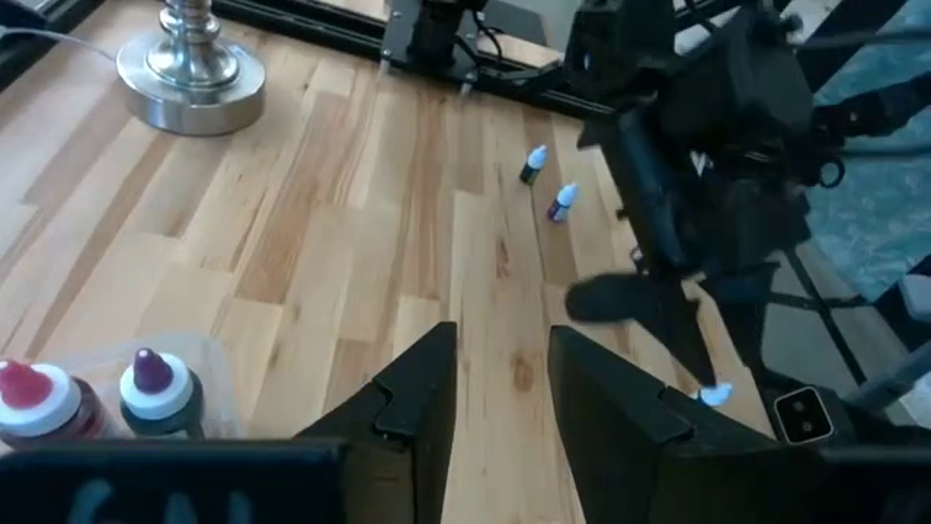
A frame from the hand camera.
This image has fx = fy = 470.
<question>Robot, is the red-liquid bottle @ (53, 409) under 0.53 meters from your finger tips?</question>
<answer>Yes</answer>
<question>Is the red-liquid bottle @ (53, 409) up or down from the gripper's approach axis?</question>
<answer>Down</answer>
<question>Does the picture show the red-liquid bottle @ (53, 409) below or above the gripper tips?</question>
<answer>Below</answer>
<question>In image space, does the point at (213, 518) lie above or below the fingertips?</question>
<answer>Below</answer>
